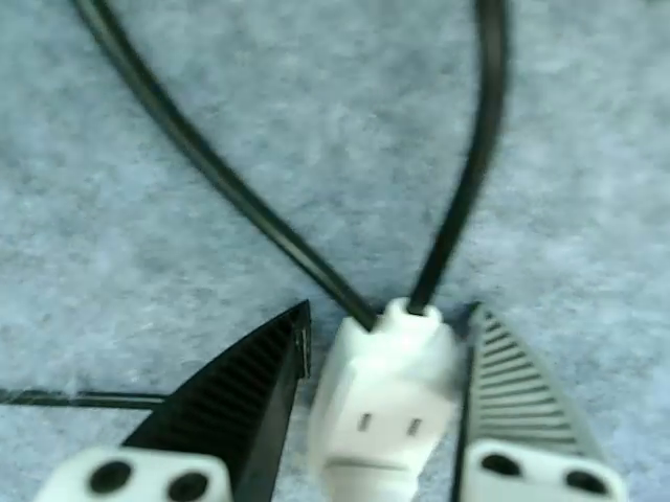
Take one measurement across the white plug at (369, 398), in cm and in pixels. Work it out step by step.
True size: about 3.5 cm
Edges: (320, 385), (449, 421)
Apparent size = sqrt((449 - 320)^2 + (421 - 385)^2) = 134 px
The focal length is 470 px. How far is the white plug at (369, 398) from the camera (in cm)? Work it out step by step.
Depth = focal length * true size / apparent size = 470 * 3.5 / 134 = 12.3 cm
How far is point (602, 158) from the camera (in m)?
0.105
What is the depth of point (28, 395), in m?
0.148
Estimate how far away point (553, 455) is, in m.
0.076
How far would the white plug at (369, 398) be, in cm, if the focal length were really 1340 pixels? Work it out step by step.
Depth = focal length * true size / apparent size = 1340 * 3.5 / 134 = 35.0 cm
